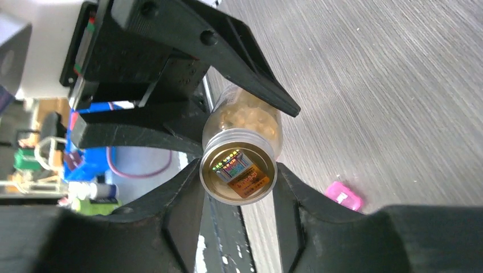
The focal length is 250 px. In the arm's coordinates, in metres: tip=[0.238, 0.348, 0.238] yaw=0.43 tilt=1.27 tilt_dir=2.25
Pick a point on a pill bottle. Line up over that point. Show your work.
Pill bottle: at (242, 130)
Going straight down, the gripper lands at: (342, 189)
Gap right in the image ≈ 0.018 m, after correcting for the viewing angle (in raw pixels, the point is left of the landing spot)
Gap up in the image ≈ 0.013 m
Image right, in the arm's axes = (cos(yaw), sin(yaw)) = (cos(0.43), sin(0.43)) = (0.909, 0.417)
Image up, in the arm's axes = (-sin(yaw), cos(yaw)) = (-0.417, 0.909)
Move = gap right * image right + gap up * image up = 0.018 * (0.909, 0.417) + 0.013 * (-0.417, 0.909) = (0.011, 0.019) m
Target = tip + move = (0.238, 0.348) + (0.011, 0.019) = (0.249, 0.367) m
Length of the move = sqrt(0.011^2 + 0.019^2) = 0.022 m
Lined up before moving (within 0.02 m)? 0.022 >= 0.02, so no
